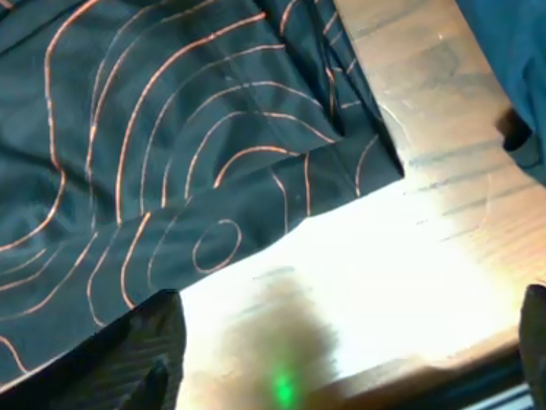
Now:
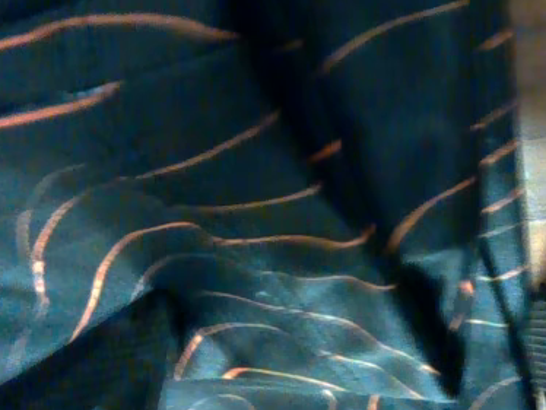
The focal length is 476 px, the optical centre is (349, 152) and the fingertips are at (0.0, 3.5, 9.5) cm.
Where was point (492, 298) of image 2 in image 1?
[348, 85]
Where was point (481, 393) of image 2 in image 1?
[361, 152]
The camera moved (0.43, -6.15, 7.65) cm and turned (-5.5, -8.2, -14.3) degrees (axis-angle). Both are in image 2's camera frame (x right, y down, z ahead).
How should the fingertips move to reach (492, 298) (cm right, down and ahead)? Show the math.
In image 1: (348, 85)
Lens distortion: small
Without the rotation = (348, 85) rotated by (5.5, 8.2, 14.3) degrees = (440, 47)
Disparity in y = 47 − 298 = -251 px
Pixels from centre = 47 − 152 = -105 px
Depth = (focal length × move down − pixels from centre × move ahead) ÷ disparity = (476 × (-6.15) − (-105) × 7.65) ÷ (-251) = (-2927.4 − (-803.25)) ÷ (-251) = -2124.15 ÷ (-251) = 8.5 cm
Right of the camera = (x − centre x) × depth ÷ focal length = (492 − 349) × 8.5 ÷ 476 = 2.6 cm
Down from the camera = (y − centre y) × depth ÷ focal length = (298 − 152) × 8.5 ÷ 476 = 2.6 cm
From the fingertips = (right, down, depth) − fingertips = (2.6, 2.6, 8.5) − (0.0, 3.5, 9.5) = (2.6, -0.9, -1.0) cm
Between the fingers? maybe
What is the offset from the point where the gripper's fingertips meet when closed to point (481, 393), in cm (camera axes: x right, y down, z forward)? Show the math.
In image 1: (361, 152)
Lens distortion: small
Without the rotation = (361, 152) rotated by (5.5, 8.2, 14.3) degrees = (435, 118)
Disparity in y = 118 − 393 = -275 px
Pixels from centre = 118 − 152 = -34 px
Depth = (focal length × move down − pixels from centre × move ahead) ÷ disparity = (476 × (-6.15) − (-34) × 7.65) ÷ (-275) = (-2927.4 − (-260.1)) ÷ (-275) = -2667.3 ÷ (-275) = 9.7 cm
Right of the camera = (x − centre x) × depth ÷ focal length = (481 − 349) × 9.7 ÷ 476 = 2.7 cm
Down from the camera = (y − centre y) × depth ÷ focal length = (393 − 152) × 9.7 ÷ 476 = 4.9 cm
From the fingertips = (right, down, depth) − fingertips = (2.7, 4.9, 9.7) − (0.0, 3.5, 9.5) = (2.7, 1.4, 0.2) cm
Between the fingers? maybe
